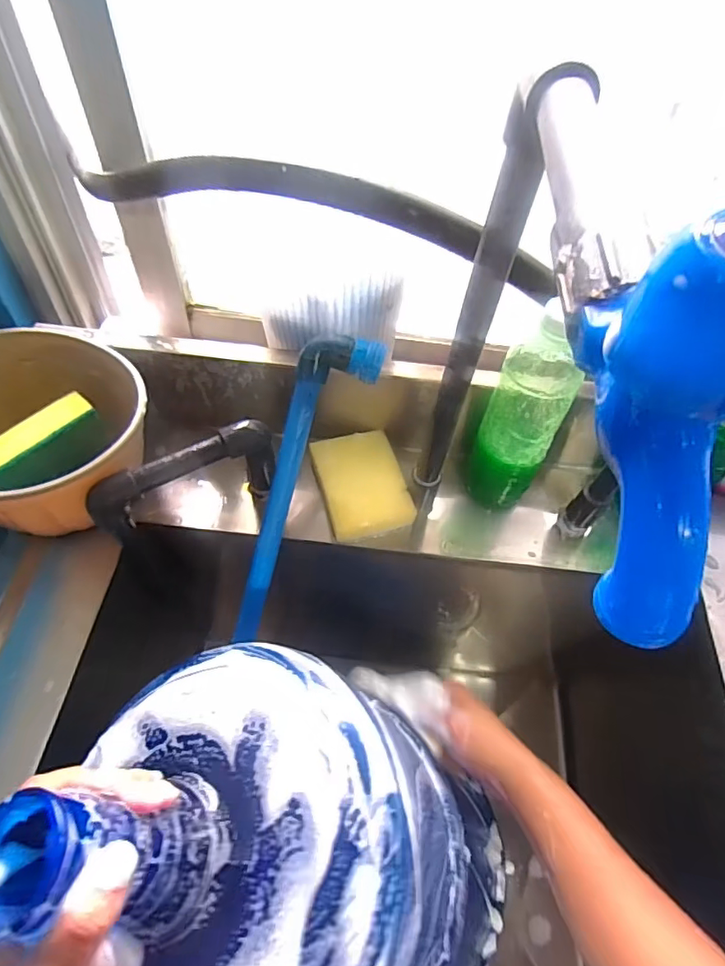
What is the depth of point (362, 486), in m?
0.50
